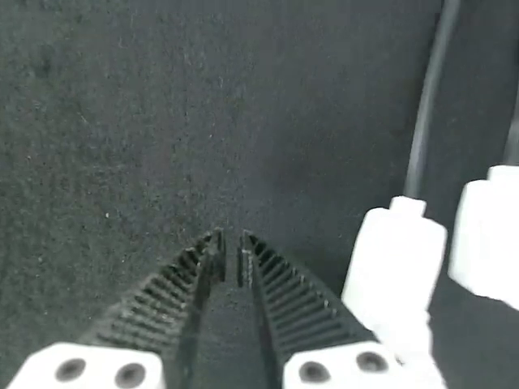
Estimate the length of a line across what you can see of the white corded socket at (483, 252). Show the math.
True span ≈ 5.0 cm
Endpoints: (483, 180), (483, 296)
Span in the image = 296 - 180 = 116 px
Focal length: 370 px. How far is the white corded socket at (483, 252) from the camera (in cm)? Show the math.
Depth = focal length · true span / span in the image = 370 · 5.0 / 116 = 15.9 cm
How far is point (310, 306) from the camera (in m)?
0.093
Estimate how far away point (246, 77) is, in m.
0.155
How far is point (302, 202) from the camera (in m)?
0.166
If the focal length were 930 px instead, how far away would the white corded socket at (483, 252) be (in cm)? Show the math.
Depth = focal length · true span / span in the image = 930 · 5.0 / 116 = 40.1 cm
